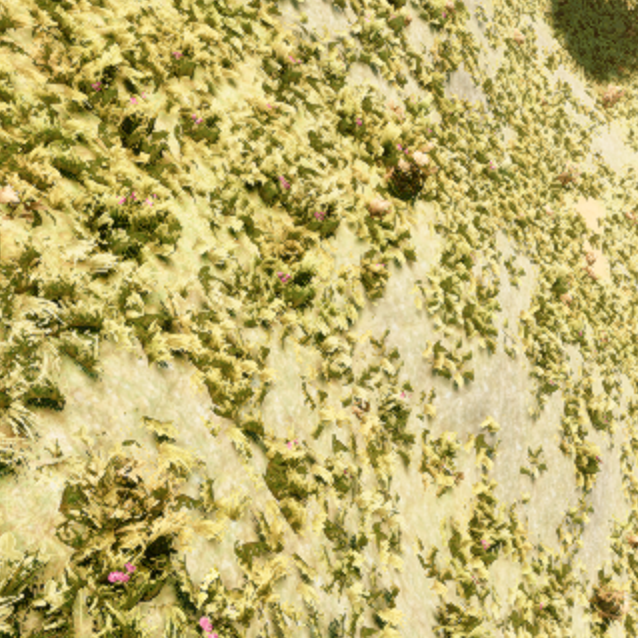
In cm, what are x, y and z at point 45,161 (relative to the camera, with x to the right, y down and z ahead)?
(-201, -117, 503)

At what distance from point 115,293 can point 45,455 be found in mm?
1430

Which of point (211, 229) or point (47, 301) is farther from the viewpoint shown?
point (211, 229)

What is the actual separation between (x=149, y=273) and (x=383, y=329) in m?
3.82

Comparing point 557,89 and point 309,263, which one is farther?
point 557,89

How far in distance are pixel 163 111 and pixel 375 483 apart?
4.61 m

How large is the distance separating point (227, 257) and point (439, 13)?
971 centimetres

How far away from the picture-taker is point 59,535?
3.46 meters

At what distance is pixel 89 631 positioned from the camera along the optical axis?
3320 millimetres

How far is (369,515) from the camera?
6717 millimetres

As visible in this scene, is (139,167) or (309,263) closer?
(139,167)

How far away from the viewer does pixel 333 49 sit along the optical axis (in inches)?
401

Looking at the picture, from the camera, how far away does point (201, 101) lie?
7340mm

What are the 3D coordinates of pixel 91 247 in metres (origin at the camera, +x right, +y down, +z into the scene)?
(-1.62, -0.51, 4.82)

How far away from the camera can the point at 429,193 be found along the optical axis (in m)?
10.4

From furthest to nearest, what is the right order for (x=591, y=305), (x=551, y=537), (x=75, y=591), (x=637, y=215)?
(x=637, y=215) → (x=591, y=305) → (x=551, y=537) → (x=75, y=591)

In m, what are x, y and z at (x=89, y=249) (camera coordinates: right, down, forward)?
(-1.62, -0.50, 4.80)

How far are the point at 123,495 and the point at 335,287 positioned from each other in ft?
14.9

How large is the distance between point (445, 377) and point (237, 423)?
4.52 m

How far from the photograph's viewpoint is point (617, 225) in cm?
2023

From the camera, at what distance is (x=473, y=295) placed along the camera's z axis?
1017 centimetres

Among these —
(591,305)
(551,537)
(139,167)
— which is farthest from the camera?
(591,305)

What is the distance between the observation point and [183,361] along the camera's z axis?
203 inches
